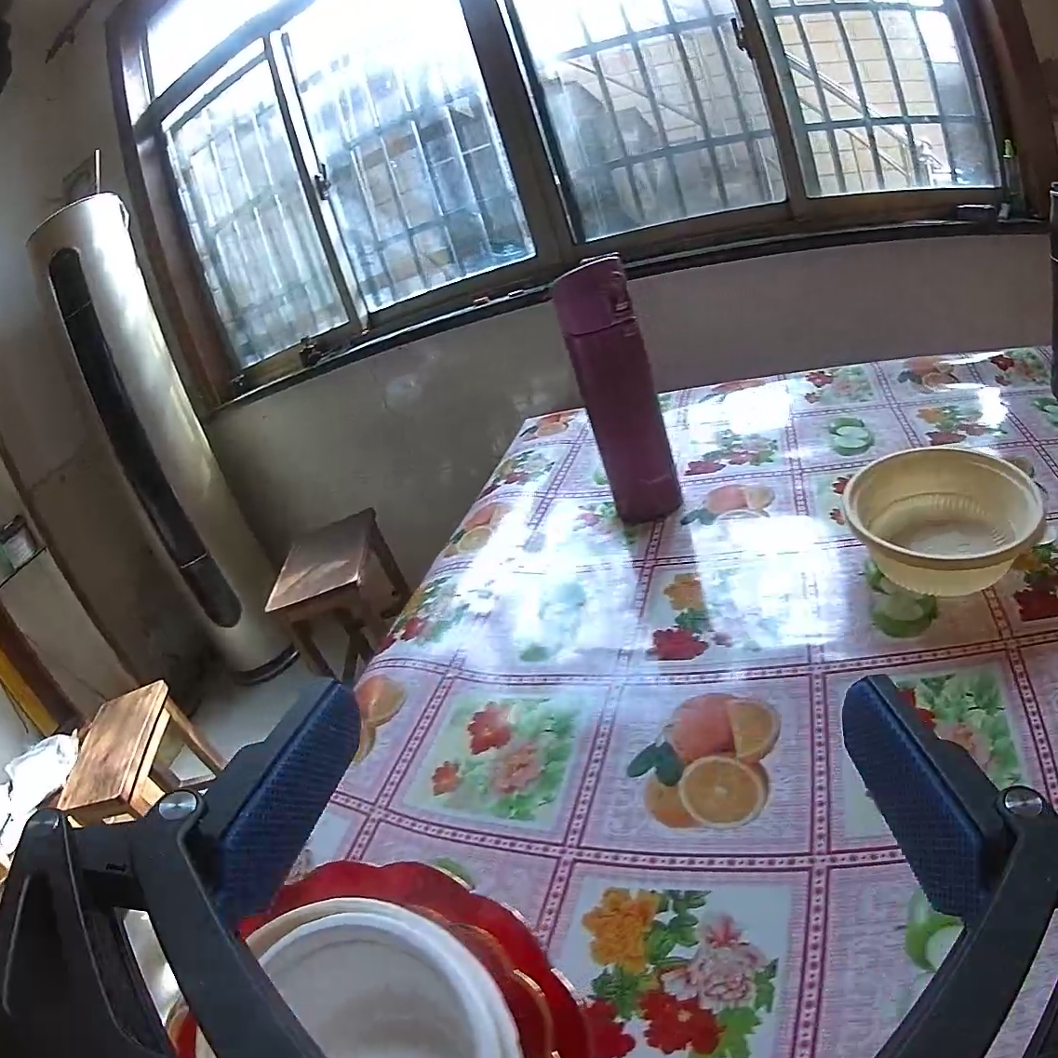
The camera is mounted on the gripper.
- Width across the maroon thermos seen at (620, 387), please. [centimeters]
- Something like 6.2 cm.
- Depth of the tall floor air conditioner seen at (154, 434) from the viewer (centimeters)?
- Around 133.6 cm.
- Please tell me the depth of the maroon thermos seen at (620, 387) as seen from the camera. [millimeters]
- Depth: 453 mm.
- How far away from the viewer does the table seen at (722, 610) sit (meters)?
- Approximately 0.380 m.
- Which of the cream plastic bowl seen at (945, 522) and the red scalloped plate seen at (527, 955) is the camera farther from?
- The cream plastic bowl, it's more distant.
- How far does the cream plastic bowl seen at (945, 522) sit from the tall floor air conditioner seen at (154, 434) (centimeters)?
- Looks like 188.1 cm.
